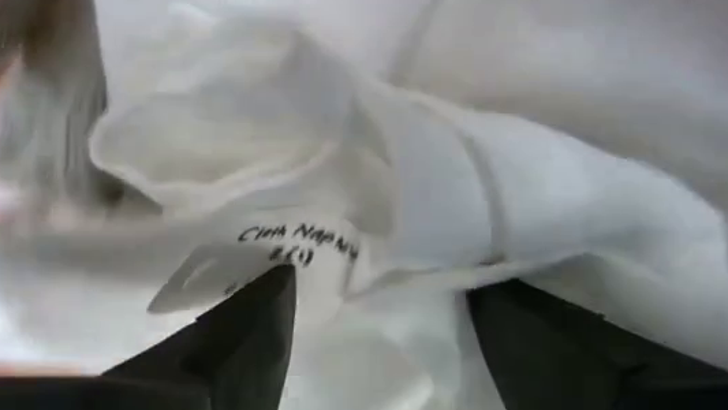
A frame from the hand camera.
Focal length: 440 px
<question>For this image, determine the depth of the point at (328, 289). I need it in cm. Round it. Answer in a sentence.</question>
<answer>Along the camera's viewing axis, the point at (328, 289) is 10 cm out.</answer>
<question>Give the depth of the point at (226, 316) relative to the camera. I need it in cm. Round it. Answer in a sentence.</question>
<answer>The point at (226, 316) appears at a camera distance of 8 cm.</answer>
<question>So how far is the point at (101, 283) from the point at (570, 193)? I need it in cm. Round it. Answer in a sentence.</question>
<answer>The point at (101, 283) and the point at (570, 193) are 11 cm apart.</answer>
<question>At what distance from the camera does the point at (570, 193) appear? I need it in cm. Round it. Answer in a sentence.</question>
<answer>In camera coordinates, the point at (570, 193) has a depth of 9 cm.</answer>
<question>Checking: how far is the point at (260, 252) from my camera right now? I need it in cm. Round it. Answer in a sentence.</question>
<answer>In camera coordinates, the point at (260, 252) has a depth of 11 cm.</answer>
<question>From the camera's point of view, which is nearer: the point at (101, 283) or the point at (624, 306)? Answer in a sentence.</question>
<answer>Looking at the point at (101, 283) and the point at (624, 306), what sits nearer the lens is the point at (624, 306).</answer>
